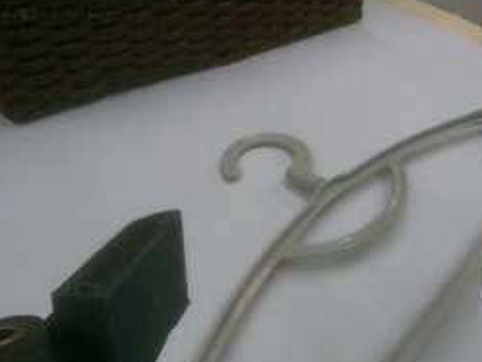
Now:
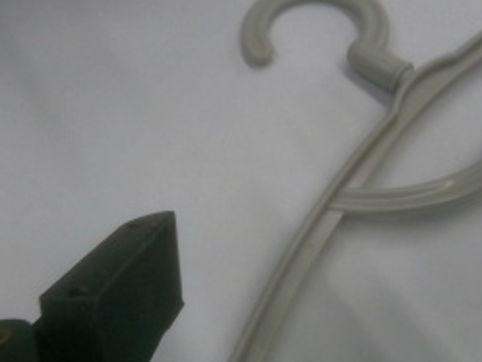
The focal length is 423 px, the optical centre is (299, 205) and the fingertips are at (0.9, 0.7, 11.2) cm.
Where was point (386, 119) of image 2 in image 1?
[307, 206]
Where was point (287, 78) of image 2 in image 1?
[248, 189]
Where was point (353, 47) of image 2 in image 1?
[289, 169]
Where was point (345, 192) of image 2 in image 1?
[281, 246]
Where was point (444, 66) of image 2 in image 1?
[344, 179]
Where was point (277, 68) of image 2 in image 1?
[242, 183]
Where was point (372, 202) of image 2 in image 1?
[299, 251]
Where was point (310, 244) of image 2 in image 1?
[260, 274]
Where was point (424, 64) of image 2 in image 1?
[332, 177]
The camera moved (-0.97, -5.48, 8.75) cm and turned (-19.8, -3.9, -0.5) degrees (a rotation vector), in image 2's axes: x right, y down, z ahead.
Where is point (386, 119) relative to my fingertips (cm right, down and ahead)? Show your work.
Same point in image 1: (307, 206)
Lens distortion: small
Corrected for the turn = (307, 206) rotated by (19.8, 3.9, 0.5) degrees = (338, 54)
Parallax in y = 54 - 119 = -65 px
Pixels from centre = 54 - 205 = -151 px
Depth = (focal length * move down - pixels from centre * move ahead) / parallax = (423 * (-5.48) - (-151) * 8.75) / (-65) = (-2318.04 - (-1321.25)) / (-65) = -996.79 / (-65) = 15.3 cm
Right of the camera = (x - centre x) * depth / focal length = (386 - 299) * 15.3 / 423 = 3.1 cm
Down from the camera = (y - centre y) * depth / focal length = (119 - 205) * 15.3 / 423 = -3.1 cm
From the fingertips = (right, down, depth) - fingertips = (3.1, -3.1, 15.3) - (0.9, 0.7, 11.2) = (2.2, -3.8, 4.1) cm
Between the fingers? no
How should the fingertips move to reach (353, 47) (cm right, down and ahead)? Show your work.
Same point in image 1: (289, 169)
Lens distortion: small
Corrected for the turn = (289, 169) rotated by (19.8, 3.9, 0.5) degrees = (320, 11)
Parallax in y = 11 - 47 = -36 px
Pixels from centre = 11 - 205 = -194 px
Depth = (focal length * move down - pixels from centre * move ahead) / parallax = (423 * (-5.48) - (-194) * 8.75) / (-36) = (-2318.04 - (-1697.5)) / (-36) = -620.54 / (-36) = 17.2 cm
Right of the camera = (x - centre x) * depth / focal length = (353 - 299) * 17.2 / 423 = 2.2 cm
Down from the camera = (y - centre y) * depth / focal length = (47 - 205) * 17.2 / 423 = -6.4 cm
From the fingertips = (right, down, depth) - fingertips = (2.2, -6.4, 17.2) - (0.9, 0.7, 11.2) = (1.3, -7.1, 6.0) cm
Between the fingers? no
